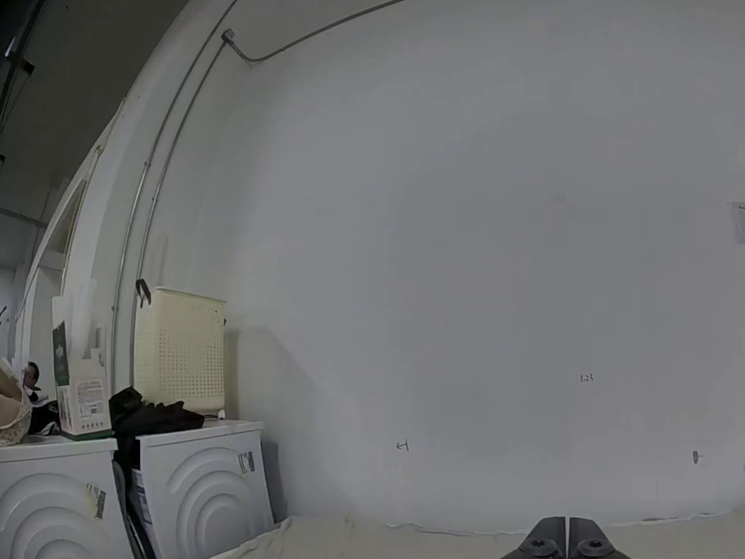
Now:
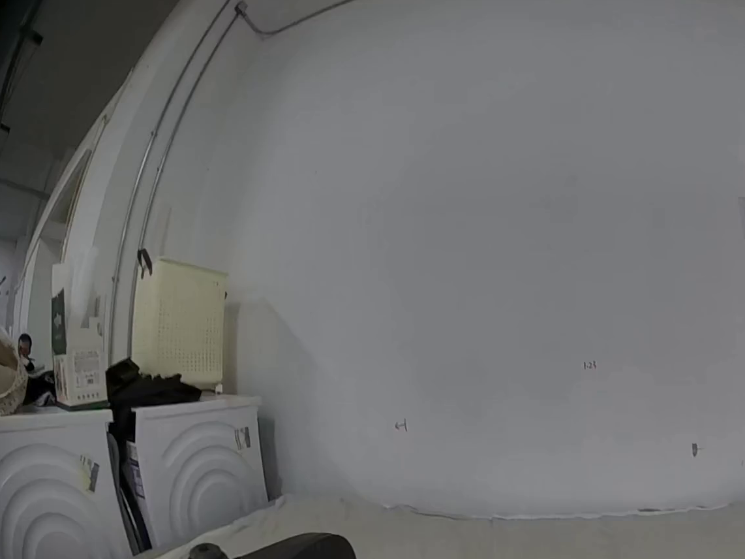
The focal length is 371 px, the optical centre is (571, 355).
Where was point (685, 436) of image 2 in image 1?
[685, 444]
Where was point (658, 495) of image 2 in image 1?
[661, 504]
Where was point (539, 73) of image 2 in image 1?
[523, 89]
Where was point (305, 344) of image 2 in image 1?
[305, 368]
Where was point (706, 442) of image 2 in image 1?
[707, 449]
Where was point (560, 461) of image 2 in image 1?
[561, 474]
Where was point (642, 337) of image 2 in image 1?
[637, 347]
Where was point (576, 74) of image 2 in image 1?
[560, 87]
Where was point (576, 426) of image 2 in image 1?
[575, 439]
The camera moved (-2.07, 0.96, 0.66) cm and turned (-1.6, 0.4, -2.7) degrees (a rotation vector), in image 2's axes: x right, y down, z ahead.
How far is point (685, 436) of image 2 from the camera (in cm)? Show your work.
In image 1: (685, 444)
Lens distortion: small
Without the rotation = (685, 444) rotated by (1.6, -0.4, 2.7) degrees = (677, 438)
Parallax in x = 677 - 685 = -8 px, too small to triangulate
Depth by eye ≈ 115.9 cm
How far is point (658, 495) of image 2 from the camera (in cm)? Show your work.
In image 1: (661, 504)
Lens distortion: too large to triangulate
Depth by eye ≈ 114.8 cm
